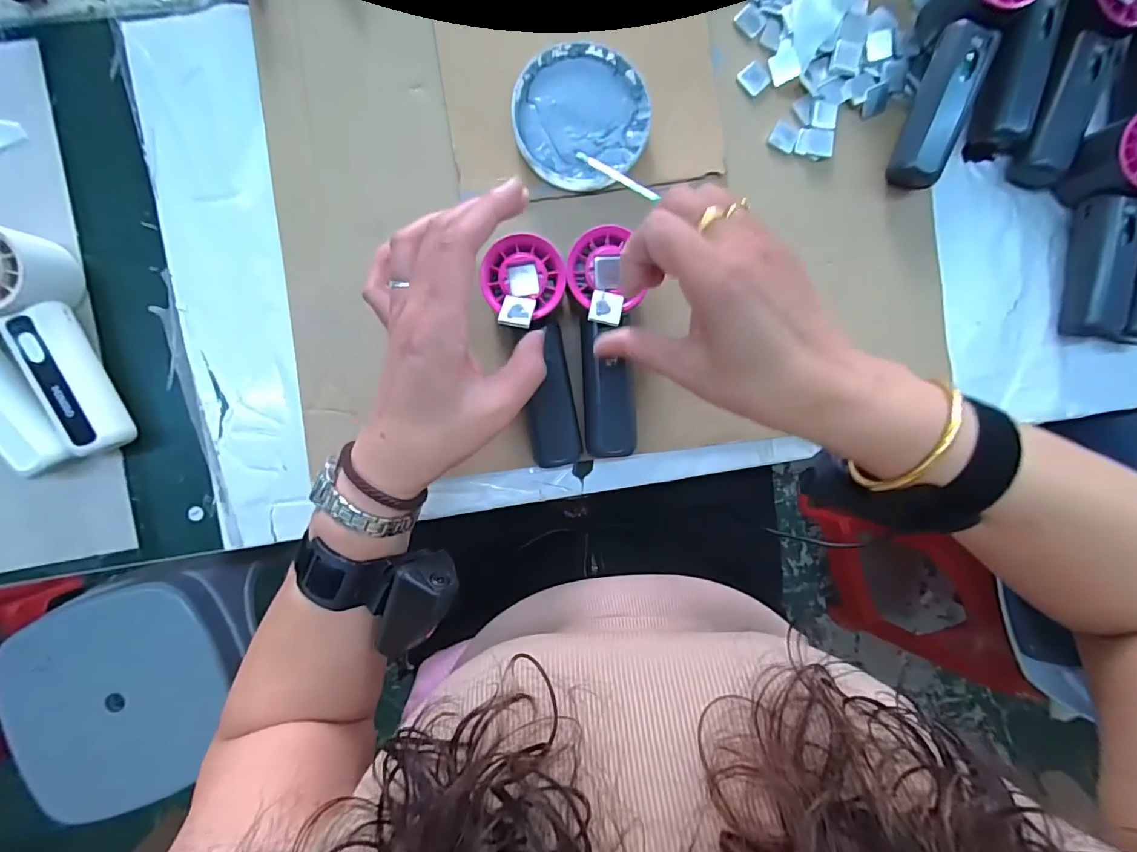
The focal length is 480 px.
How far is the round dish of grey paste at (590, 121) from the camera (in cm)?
36.2
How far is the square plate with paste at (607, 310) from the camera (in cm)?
32.1
